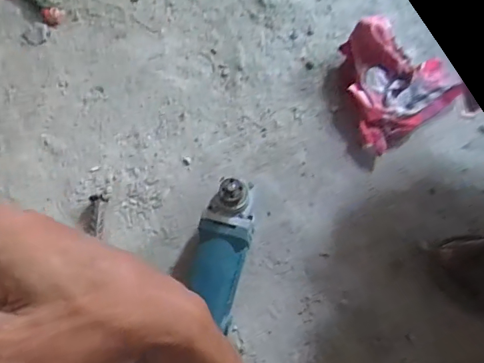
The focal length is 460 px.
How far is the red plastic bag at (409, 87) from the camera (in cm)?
68.9
